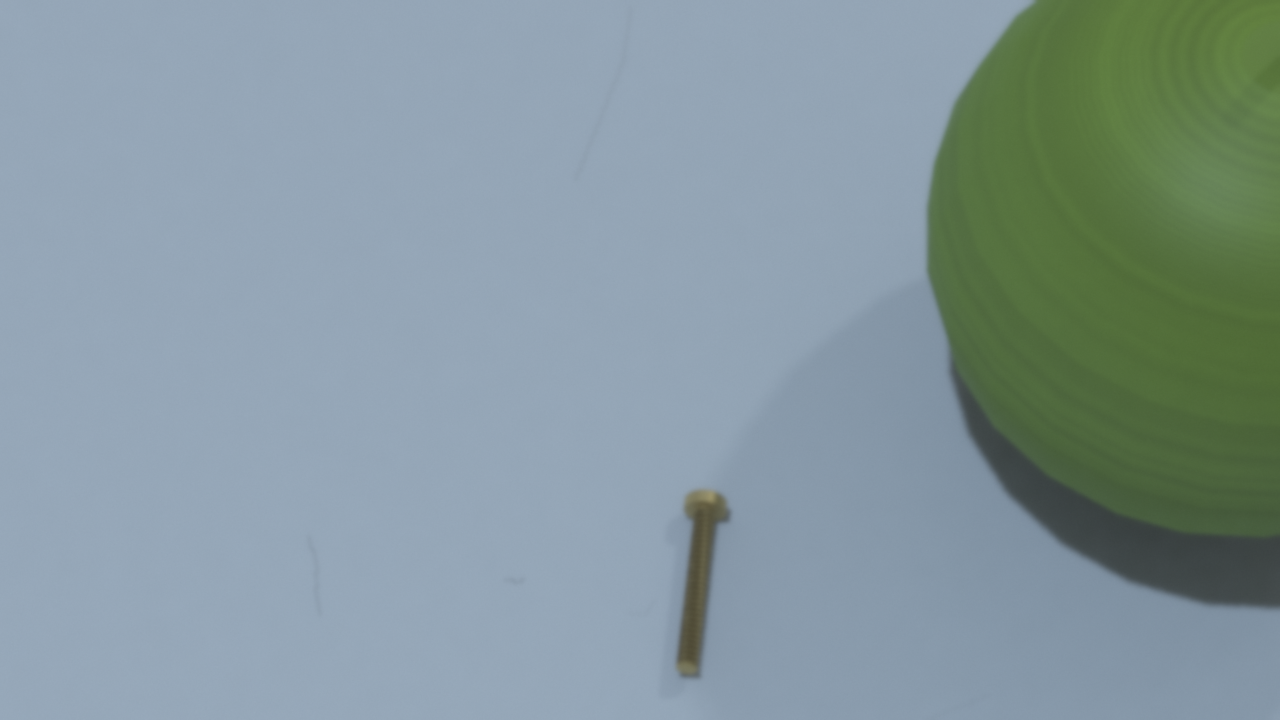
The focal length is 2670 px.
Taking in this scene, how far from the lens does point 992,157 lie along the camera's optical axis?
318 millimetres

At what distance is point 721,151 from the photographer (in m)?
0.387

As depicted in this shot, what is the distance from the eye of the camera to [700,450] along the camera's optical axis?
0.361 m

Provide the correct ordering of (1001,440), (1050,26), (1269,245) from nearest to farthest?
(1269,245), (1050,26), (1001,440)

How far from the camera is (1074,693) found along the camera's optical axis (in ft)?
1.122

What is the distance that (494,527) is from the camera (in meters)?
0.355

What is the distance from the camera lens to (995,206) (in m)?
0.317

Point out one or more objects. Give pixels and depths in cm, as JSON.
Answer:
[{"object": "bolt", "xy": [696, 578], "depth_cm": 34.6}]

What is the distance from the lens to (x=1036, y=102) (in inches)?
12.42

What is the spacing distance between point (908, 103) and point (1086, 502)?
0.228 feet

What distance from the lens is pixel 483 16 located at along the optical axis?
0.400 m

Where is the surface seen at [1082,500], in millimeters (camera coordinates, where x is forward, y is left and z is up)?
(357, -59, -19)

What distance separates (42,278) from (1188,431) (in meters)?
0.163

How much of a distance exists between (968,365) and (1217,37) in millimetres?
51

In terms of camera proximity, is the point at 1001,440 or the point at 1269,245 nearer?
the point at 1269,245

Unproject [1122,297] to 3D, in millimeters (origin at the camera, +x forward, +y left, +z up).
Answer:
(305, -55, 7)

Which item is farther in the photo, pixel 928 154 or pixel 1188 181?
pixel 928 154
